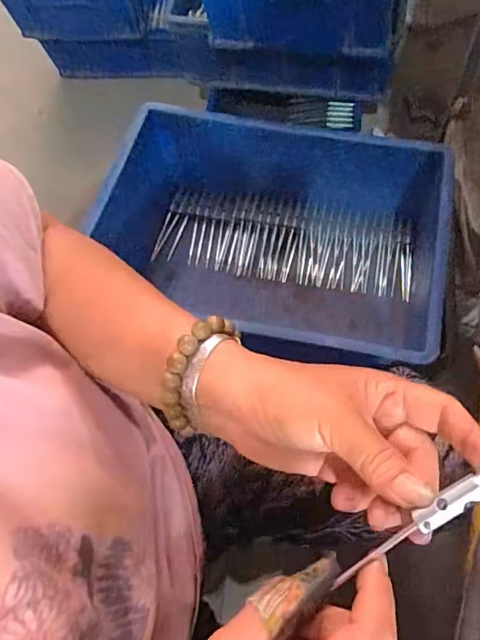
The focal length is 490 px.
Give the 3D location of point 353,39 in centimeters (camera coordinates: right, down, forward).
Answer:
(18.1, -43.1, 73.0)

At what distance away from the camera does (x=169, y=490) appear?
0.387 m

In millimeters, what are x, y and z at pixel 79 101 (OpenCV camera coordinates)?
(-394, -563, 1344)

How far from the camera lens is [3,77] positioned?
1.313 metres

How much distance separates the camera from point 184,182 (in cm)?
70.4

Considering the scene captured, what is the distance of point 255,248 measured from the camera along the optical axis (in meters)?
0.694

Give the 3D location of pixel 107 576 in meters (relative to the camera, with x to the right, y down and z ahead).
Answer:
(-0.076, 0.154, 0.311)

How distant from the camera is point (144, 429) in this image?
0.389m

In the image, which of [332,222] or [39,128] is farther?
[39,128]

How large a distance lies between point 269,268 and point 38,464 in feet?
1.470

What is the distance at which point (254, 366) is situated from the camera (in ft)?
0.954

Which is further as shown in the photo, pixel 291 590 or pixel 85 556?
pixel 85 556

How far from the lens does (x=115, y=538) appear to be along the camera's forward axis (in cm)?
31.8

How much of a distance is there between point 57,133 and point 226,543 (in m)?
1.273

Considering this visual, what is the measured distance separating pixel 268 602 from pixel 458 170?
72.4 centimetres

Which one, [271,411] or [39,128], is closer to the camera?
[271,411]

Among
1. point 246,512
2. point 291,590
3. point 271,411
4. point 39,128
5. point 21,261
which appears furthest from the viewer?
point 39,128

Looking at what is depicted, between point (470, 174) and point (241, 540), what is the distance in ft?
2.131

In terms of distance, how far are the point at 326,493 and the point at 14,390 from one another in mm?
260

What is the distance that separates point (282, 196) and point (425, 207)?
201 mm

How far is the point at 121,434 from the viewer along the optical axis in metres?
0.363

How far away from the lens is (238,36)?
758 mm

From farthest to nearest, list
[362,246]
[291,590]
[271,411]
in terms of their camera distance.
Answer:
[362,246] → [271,411] → [291,590]
